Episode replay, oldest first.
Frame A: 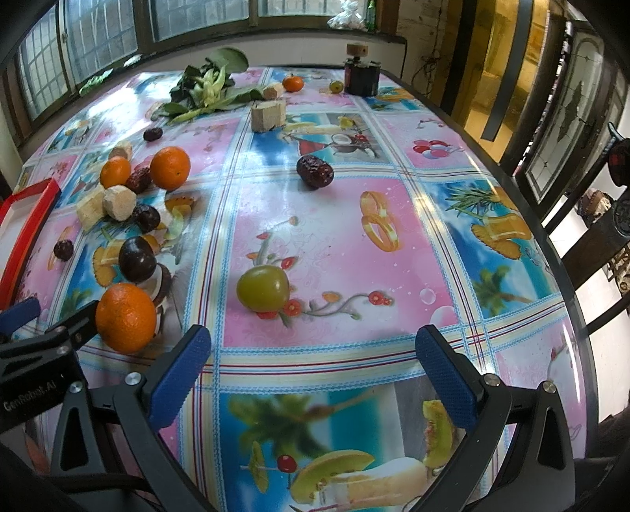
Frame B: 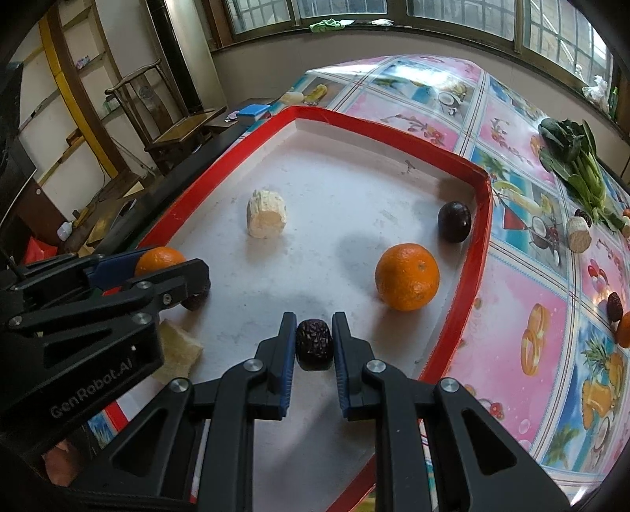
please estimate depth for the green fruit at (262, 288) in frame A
10cm

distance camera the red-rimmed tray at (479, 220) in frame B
13cm

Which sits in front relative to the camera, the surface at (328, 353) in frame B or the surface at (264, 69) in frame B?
the surface at (328, 353) in frame B

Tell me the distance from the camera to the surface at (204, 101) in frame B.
126cm

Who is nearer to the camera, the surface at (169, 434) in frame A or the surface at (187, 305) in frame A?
the surface at (169, 434) in frame A

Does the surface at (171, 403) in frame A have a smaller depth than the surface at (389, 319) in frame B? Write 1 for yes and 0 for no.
1

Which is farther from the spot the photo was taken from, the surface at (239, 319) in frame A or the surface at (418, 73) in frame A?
the surface at (418, 73) in frame A

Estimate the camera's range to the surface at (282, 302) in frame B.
14cm

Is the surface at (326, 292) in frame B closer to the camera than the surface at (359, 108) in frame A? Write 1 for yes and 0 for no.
1

